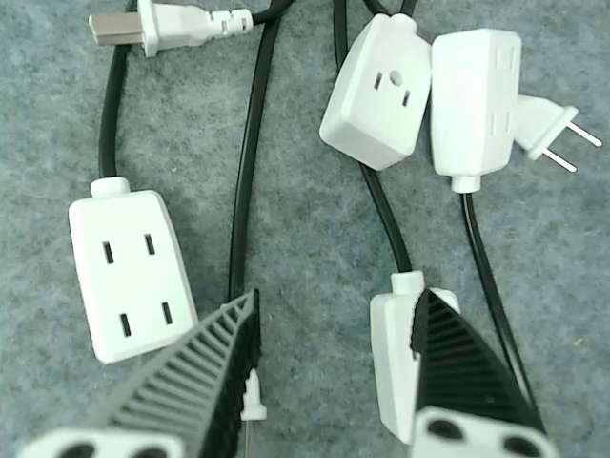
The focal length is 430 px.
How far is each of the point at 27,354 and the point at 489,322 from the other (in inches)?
6.75

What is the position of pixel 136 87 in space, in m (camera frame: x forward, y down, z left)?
(0.159, -0.052, 0.061)

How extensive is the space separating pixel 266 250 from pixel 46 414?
0.301 feet

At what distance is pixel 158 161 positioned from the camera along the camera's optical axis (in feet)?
0.519

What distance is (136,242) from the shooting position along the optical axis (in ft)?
0.430

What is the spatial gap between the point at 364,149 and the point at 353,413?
0.098 meters

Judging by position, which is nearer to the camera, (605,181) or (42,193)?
(42,193)

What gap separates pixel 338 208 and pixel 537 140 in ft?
0.282

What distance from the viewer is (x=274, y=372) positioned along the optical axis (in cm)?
15.8

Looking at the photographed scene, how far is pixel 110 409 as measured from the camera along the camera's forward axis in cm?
8.1

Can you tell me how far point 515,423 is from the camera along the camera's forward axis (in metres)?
0.079

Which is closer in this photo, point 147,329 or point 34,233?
point 147,329

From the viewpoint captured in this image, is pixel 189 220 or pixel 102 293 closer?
pixel 102 293

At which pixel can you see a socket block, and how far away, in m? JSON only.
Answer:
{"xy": [130, 273], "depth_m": 0.129}

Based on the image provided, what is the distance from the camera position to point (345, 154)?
0.172 meters

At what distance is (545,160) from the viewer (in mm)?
188

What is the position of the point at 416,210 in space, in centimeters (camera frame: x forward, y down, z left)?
(17.5, -0.8, -4.6)

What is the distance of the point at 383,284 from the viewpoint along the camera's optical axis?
16.9 cm
